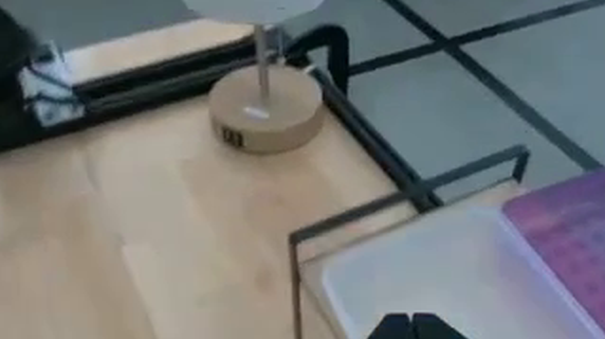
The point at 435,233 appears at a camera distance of 0.41 m.
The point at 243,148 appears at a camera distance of 0.74 m.
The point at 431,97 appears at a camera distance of 2.27 m.
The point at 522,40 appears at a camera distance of 2.55 m.
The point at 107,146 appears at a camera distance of 0.76 m.
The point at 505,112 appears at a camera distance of 2.19 m.
